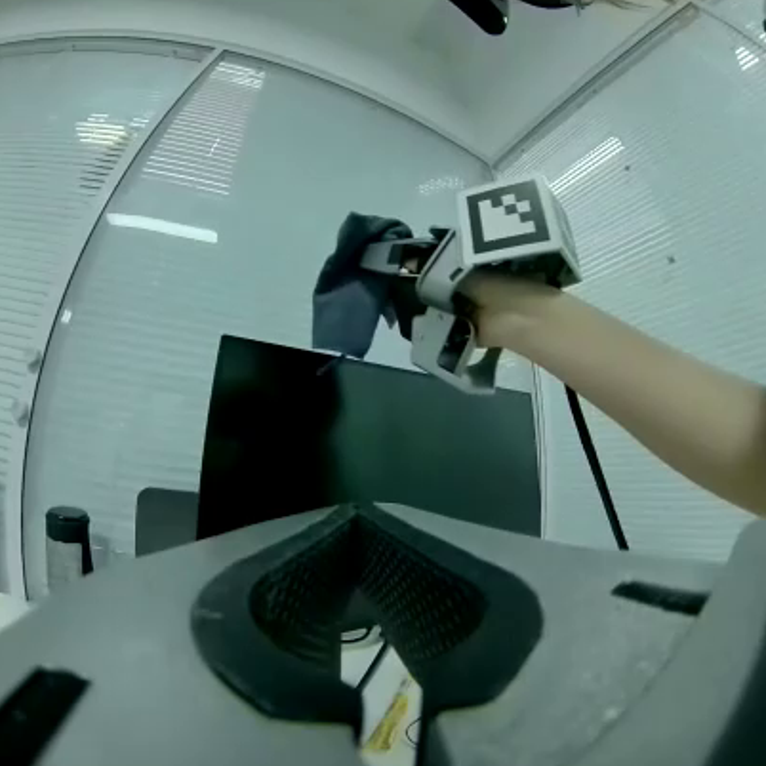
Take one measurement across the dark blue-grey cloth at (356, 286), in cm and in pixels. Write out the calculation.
Real span ≈ 14.3 cm
Edge pixels: (344, 352), (371, 216)
Apparent span = √((371 − 344)² + (352 − 216)²) = 139 px
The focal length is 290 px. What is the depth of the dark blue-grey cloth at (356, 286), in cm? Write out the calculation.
Distance from the camera = focal length × real span / apparent span = 290 × 14.3 / 139 = 29.8 cm
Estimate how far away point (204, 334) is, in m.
0.507
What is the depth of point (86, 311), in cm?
41.8
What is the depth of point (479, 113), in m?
1.228
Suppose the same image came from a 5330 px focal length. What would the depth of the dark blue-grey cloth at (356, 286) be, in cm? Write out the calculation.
Distance from the camera = focal length × real span / apparent span = 5330 × 14.3 / 139 = 548.3 cm
